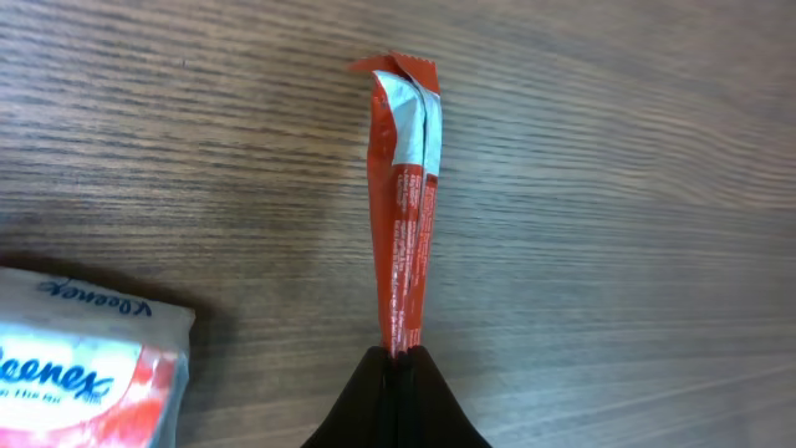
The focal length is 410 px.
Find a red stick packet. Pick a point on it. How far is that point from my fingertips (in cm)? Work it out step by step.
Where the fingertips would meet: pixel (394, 367), depth ≈ 9.5 cm
Red stick packet: pixel (404, 148), depth ≈ 9.4 cm
Ahead = object depth − fingertip depth = 9.4 − 9.5 = -0.1 cm
Right of the fingertips ≈ 0.2 cm
Down from the fingertips ≈ -5.1 cm
Total distance = √(ahead² + right² + down²) = √((-0.1)² + 0.2² + (-5.1)²) = 5.1 cm
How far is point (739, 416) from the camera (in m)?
0.303
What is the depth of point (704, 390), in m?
0.269
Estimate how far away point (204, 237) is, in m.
0.120
